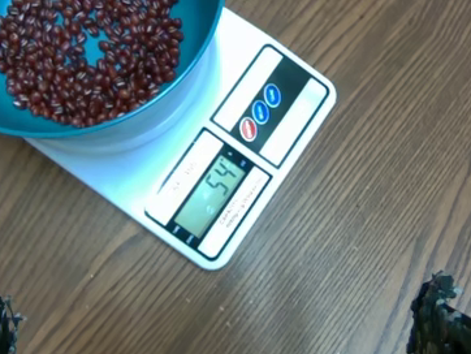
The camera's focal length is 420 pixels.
What side-to-side motion aligns the claw with the white scale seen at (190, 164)? -> left: 1.6 centimetres
Looking down the gripper's axis, how far ahead of the tips is the white scale? -> around 17.3 centimetres
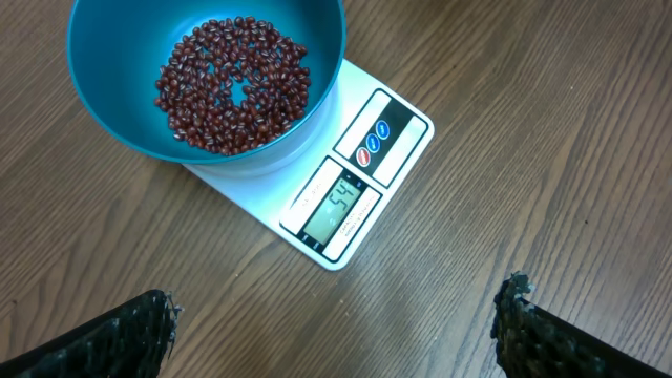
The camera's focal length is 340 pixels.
What side-to-side motion aligns the claw with the blue bowl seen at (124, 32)? -> left: 14.8 centimetres
Looking down the gripper's axis, how far ahead of the tips is the blue bowl? -> around 18.9 centimetres
